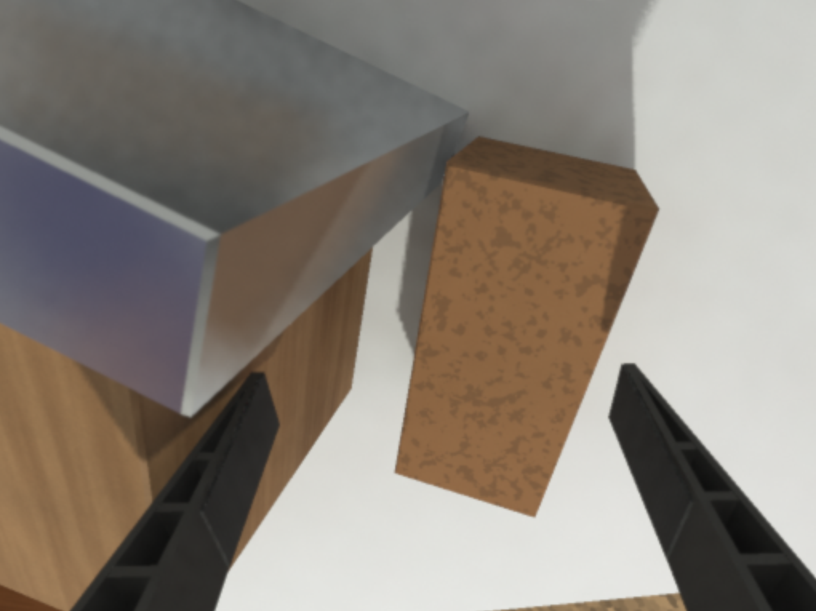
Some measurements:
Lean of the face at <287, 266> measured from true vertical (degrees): 0 deg
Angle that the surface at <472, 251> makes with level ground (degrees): 0 deg
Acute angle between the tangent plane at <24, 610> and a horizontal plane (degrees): 90 deg
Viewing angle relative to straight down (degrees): 32 deg
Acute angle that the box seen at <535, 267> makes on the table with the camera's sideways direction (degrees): 82 deg
